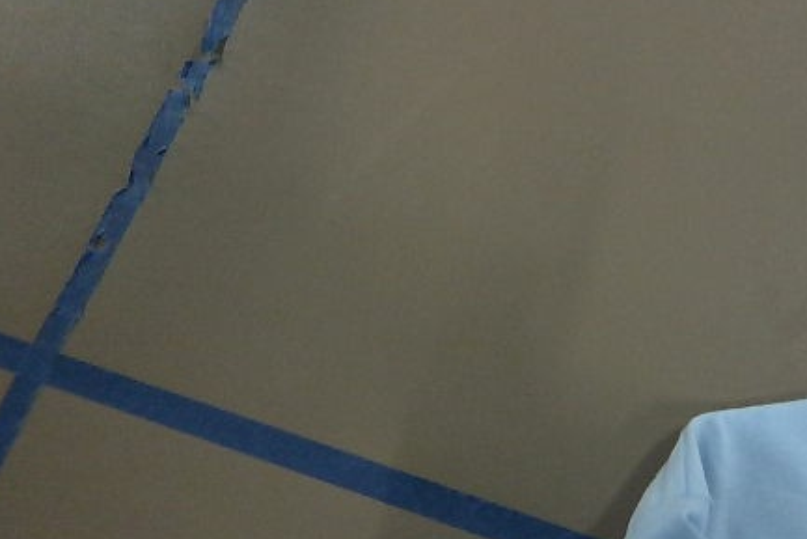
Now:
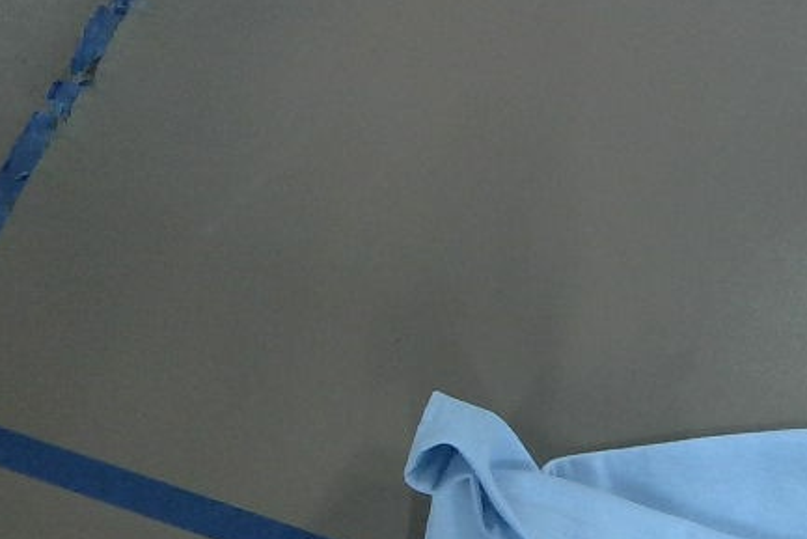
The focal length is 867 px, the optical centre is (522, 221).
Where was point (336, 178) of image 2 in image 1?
[451, 147]
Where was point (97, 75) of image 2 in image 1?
[225, 54]
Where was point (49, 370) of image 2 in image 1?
[192, 330]
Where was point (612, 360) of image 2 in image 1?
[726, 320]
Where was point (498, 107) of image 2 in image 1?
[605, 75]
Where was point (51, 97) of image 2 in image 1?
[184, 76]
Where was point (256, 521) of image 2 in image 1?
[388, 472]
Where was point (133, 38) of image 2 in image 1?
[255, 18]
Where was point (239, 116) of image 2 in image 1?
[357, 90]
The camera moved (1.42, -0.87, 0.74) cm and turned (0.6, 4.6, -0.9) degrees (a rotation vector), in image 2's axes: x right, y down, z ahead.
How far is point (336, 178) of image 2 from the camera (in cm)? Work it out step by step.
Same point in image 1: (451, 147)
Lens distortion: small
Without the rotation = (451, 147) rotated by (-0.6, -4.6, 0.9) degrees = (382, 154)
Parallax in x = 382 - 336 = 46 px
Pixels from centre = 382 - 522 = -140 px
Depth = (focal length * move right - pixels from centre * move ahead) / parallax = (867 * 1.42 - (-140) * 0.74) / 46 = (1231.14 - (-103.6)) / 46 = 1334.74 / 46 = 29.0 cm
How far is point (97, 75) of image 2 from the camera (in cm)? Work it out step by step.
Same point in image 1: (225, 54)
Lens distortion: small
Without the rotation = (225, 54) rotated by (-0.6, -4.6, 0.9) degrees = (148, 53)
Parallax in x = 148 - 97 = 51 px
Pixels from centre = 148 - 522 = -374 px
Depth = (focal length * move right - pixels from centre * move ahead) / parallax = (867 * 1.42 - (-374) * 0.74) / 51 = (1231.14 - (-276.76)) / 51 = 1507.9 / 51 = 29.6 cm
